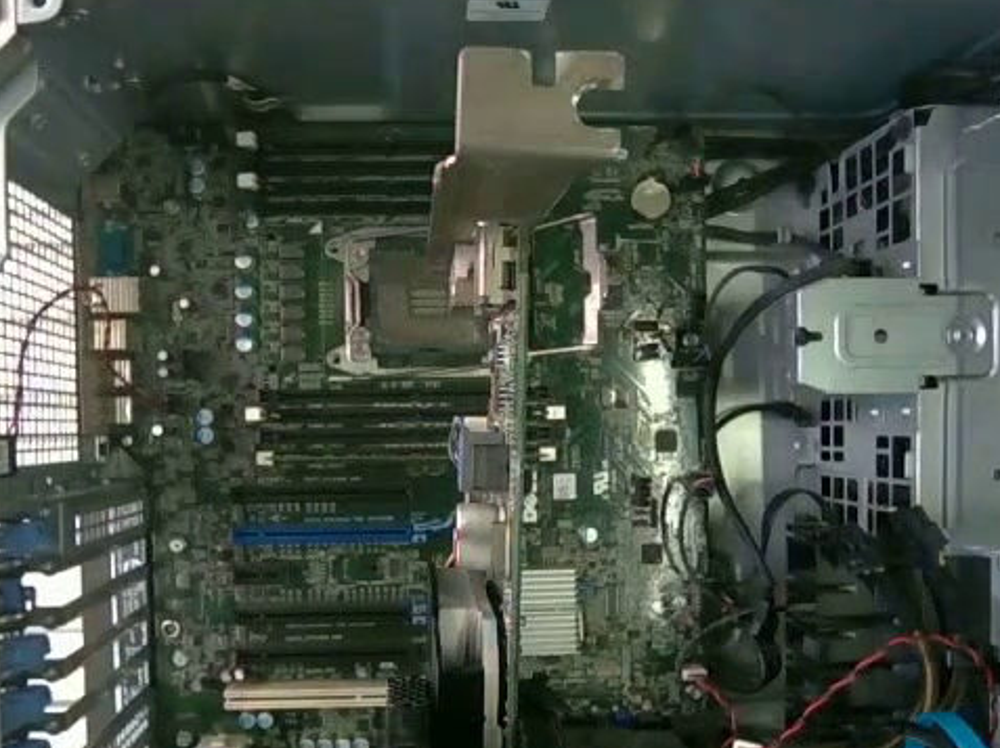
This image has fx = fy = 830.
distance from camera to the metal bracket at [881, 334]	347 millimetres.
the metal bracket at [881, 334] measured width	48 millimetres.
